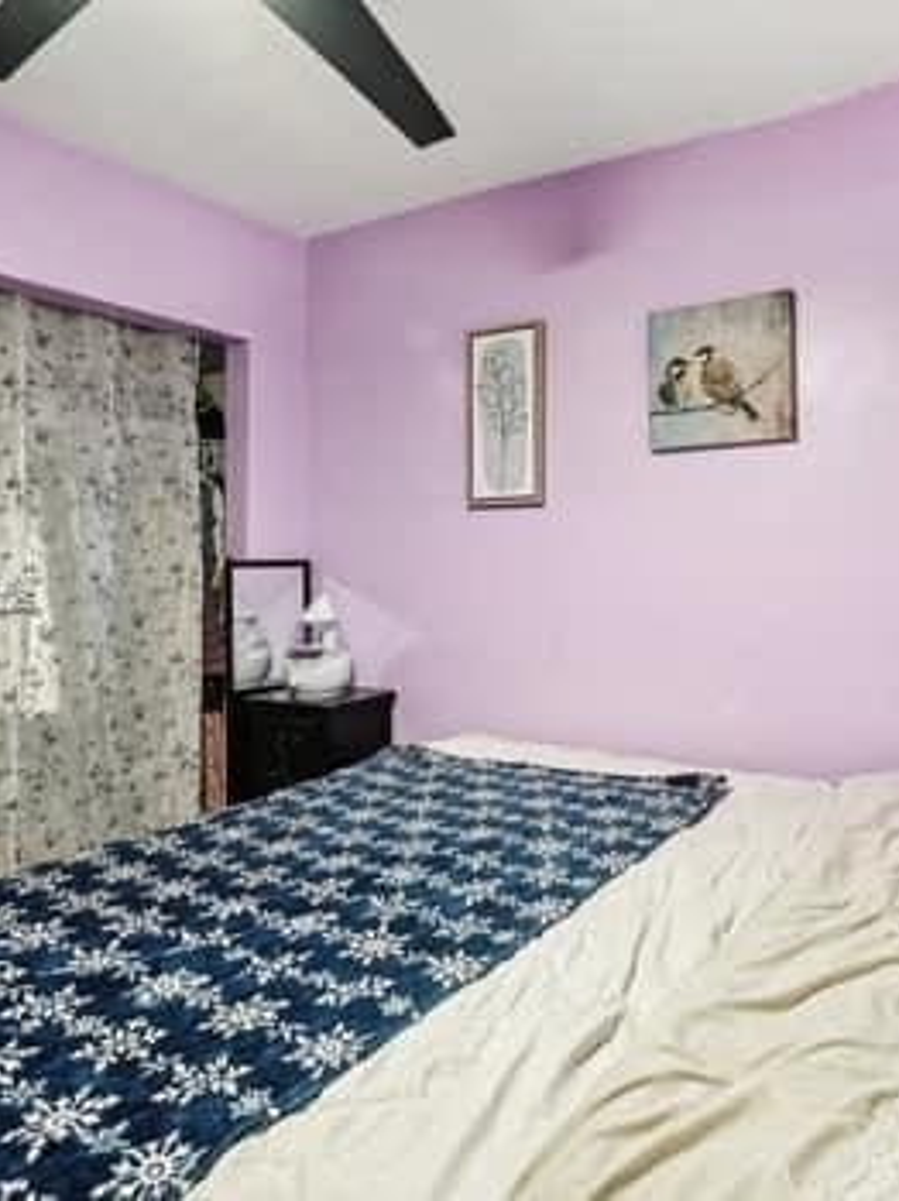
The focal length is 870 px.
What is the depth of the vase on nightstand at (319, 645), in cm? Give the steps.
Edges: (322, 591), (325, 698)
Real size ≈ 38.6 cm
Apparent size = √((325 − 322)² + (698 − 591)²) = 107 px
Depth = focal length × real size / apparent size = 870 × 38.6 / 107 = 313.9 cm
